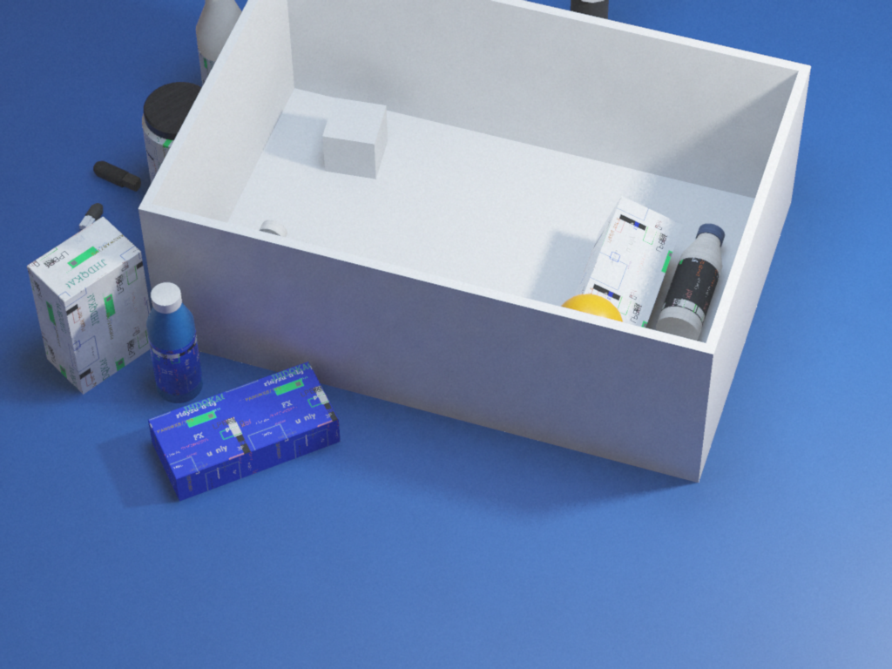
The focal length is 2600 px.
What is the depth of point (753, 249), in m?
2.628
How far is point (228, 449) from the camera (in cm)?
266.3
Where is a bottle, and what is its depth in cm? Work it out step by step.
Pixel: (692, 285)
Edge pixels: (674, 273), (714, 287)
Apparent size = √((714 - 674)² + (287 - 273)²) = 42 px
Real size ≈ 4.5 cm
Distance = focal length × real size / apparent size = 2600 × 4.5 / 42 = 278.6 cm
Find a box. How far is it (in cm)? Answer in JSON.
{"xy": [91, 304], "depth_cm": 266.9}
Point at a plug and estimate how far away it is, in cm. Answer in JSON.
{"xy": [91, 215], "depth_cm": 289.3}
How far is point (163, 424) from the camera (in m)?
2.683
